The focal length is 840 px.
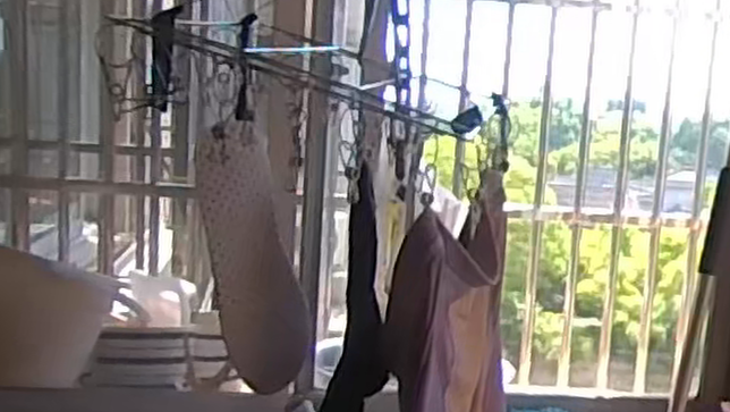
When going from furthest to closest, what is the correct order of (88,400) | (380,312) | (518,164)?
(518,164) → (88,400) → (380,312)

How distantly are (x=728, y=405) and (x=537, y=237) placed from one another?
27.36 inches

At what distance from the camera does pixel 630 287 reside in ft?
6.629

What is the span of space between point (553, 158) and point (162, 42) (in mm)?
1467

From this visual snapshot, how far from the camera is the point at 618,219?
2.009 meters

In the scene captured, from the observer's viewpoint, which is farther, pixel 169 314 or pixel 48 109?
pixel 48 109

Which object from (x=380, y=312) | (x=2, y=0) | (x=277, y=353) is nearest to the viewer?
(x=380, y=312)

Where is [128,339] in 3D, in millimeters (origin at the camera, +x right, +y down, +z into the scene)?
(-429, 243, 1516)

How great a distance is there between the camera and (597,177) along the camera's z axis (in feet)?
6.597

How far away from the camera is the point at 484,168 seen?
778 mm

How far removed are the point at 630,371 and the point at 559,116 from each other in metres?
0.634

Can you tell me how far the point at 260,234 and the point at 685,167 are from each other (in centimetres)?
162.6

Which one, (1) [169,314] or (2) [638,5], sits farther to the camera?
(2) [638,5]

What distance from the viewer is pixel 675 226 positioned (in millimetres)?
2064

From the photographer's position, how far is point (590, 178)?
6.581 feet

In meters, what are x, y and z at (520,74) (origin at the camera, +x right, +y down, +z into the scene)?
(0.352, -0.295, 1.925)

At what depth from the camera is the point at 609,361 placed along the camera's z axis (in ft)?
6.592

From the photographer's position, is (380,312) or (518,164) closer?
(380,312)

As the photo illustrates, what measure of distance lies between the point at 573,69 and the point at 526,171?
0.852 ft

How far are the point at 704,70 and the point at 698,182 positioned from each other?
267mm

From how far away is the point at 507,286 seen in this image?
1967 millimetres

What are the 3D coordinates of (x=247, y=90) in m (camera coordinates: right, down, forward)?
(-0.090, -0.088, 0.652)

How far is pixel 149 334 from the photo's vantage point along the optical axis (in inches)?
59.94
